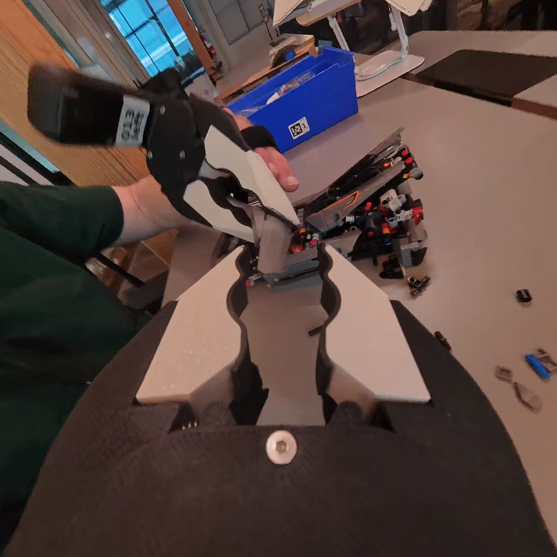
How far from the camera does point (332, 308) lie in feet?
0.33

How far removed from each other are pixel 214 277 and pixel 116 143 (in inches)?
6.93

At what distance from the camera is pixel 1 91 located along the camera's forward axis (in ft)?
1.92

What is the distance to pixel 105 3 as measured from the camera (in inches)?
175.59

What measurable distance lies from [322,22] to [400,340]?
5.76 m

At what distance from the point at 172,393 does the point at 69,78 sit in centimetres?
19.4

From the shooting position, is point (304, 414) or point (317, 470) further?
point (304, 414)

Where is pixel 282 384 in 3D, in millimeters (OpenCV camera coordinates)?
(4, 101, 246)

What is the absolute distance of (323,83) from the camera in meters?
0.48

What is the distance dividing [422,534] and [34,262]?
459 mm

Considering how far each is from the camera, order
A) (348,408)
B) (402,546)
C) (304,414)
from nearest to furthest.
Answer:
(402,546) → (348,408) → (304,414)

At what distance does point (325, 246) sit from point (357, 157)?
0.38m

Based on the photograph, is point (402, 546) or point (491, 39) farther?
point (491, 39)

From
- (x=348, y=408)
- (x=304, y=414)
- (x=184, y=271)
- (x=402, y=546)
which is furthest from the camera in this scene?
(x=184, y=271)

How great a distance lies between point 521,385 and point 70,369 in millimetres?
447

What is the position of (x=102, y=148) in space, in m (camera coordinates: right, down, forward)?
(-0.473, -0.352, 0.691)

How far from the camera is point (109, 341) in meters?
0.38

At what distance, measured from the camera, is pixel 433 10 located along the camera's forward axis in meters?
2.37

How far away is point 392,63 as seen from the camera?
596mm

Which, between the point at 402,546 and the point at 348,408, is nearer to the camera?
the point at 402,546

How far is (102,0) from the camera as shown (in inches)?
174.24

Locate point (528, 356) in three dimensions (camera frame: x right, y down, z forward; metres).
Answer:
(0.173, 0.054, 0.173)

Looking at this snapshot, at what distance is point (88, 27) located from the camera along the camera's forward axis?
3.74 m
